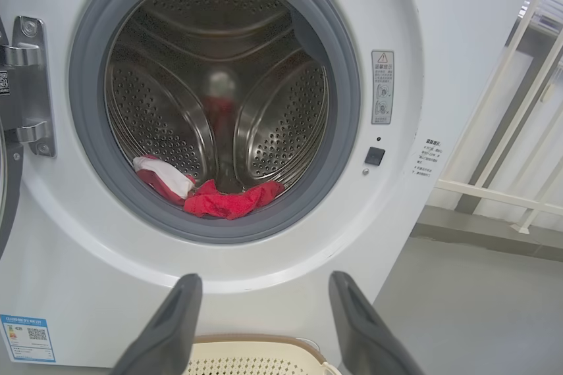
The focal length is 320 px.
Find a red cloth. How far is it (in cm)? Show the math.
Pixel: (230, 206)
Edge pixels: (188, 198), (271, 201)
Span in the image = sqrt((271 - 188)^2 + (201 - 198)^2) = 83 px
Real span ≈ 12.2 cm
Depth = focal length * real span / span in the image = 320 * 12.2 / 83 = 47.0 cm
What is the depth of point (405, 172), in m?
0.406
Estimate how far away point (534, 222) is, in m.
1.399
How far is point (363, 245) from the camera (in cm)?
45.9
